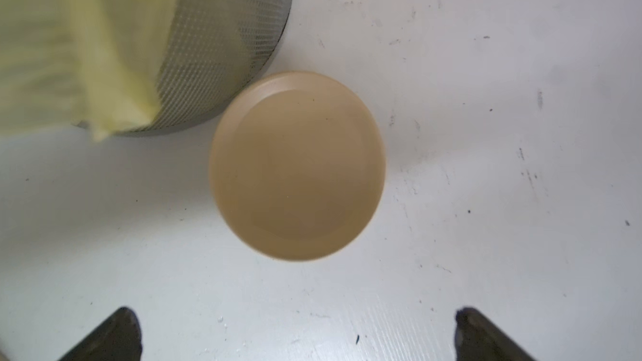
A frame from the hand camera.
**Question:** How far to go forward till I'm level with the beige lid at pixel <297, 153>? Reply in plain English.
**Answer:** Depth-wise, along the approach, the beige lid at pixel <297, 153> lies in front of the fingers by 0.07 meters.

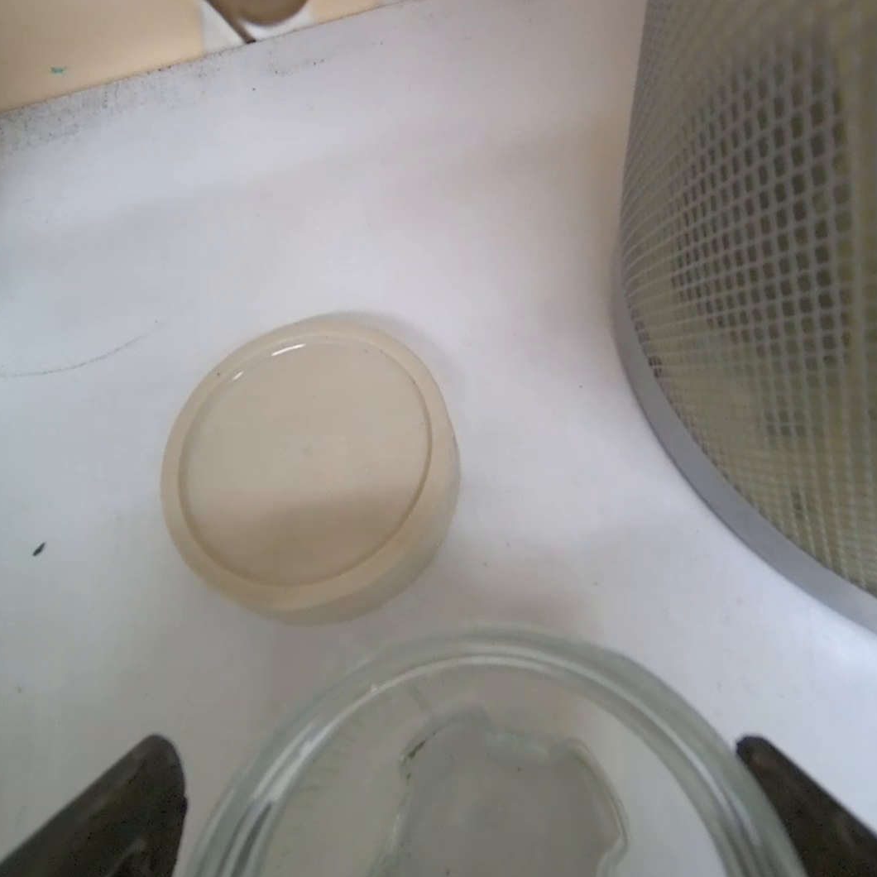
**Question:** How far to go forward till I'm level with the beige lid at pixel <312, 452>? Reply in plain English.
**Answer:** Depth-wise, along the approach, the beige lid at pixel <312, 452> lies in front of the fingers by 0.09 meters.

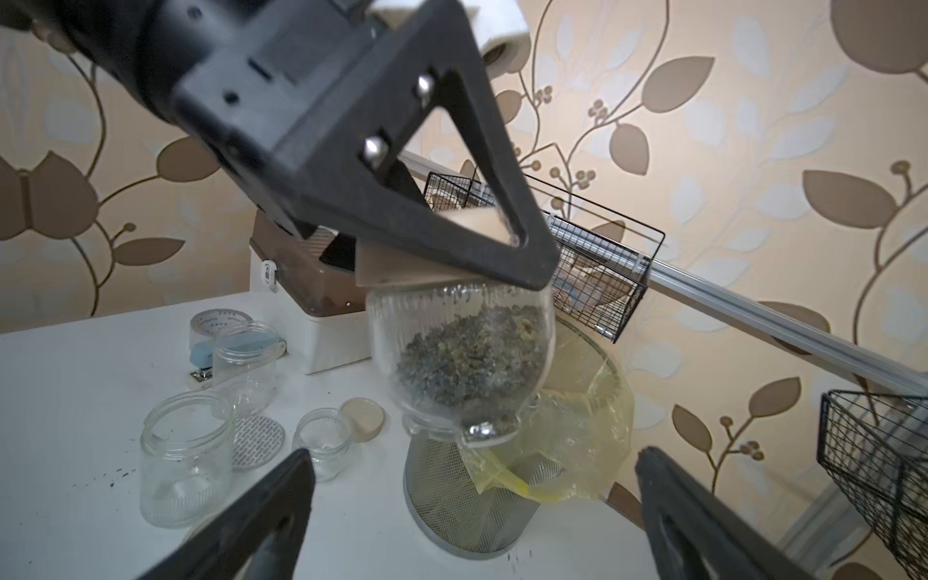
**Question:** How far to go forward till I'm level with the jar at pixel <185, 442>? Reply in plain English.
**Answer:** Depth-wise, along the approach, the jar at pixel <185, 442> lies in front of the fingers by 0.18 meters.

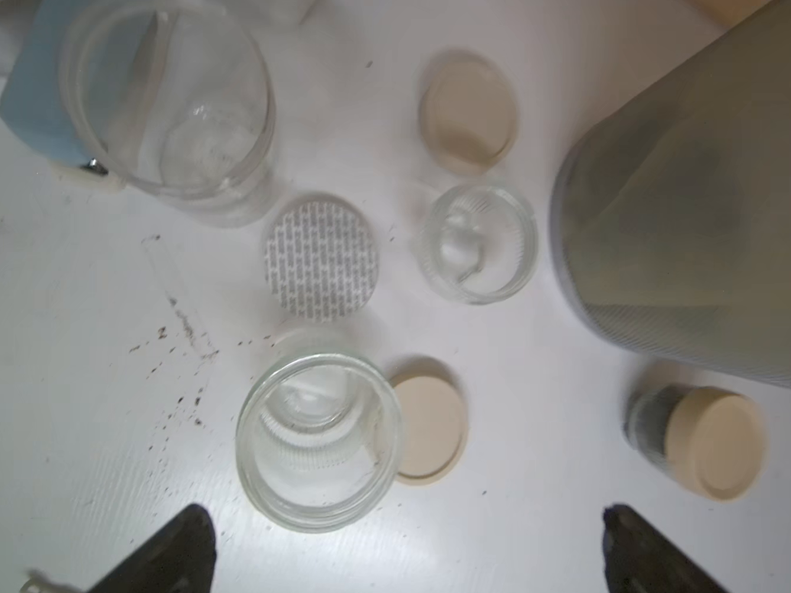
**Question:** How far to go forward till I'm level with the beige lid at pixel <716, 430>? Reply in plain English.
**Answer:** Depth-wise, along the approach, the beige lid at pixel <716, 430> lies in front of the fingers by 0.17 meters.

